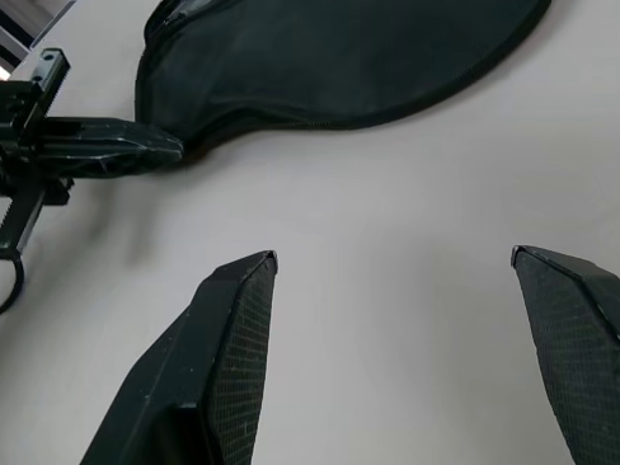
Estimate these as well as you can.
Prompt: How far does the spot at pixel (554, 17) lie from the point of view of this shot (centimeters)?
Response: 21.2cm

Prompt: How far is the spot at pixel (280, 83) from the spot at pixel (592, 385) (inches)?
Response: 9.5in

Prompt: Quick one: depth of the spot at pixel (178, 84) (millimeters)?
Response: 328mm

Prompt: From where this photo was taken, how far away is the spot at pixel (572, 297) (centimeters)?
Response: 7.6cm

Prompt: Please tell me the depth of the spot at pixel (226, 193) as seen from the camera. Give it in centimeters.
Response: 27.1cm

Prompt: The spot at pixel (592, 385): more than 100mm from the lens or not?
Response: no

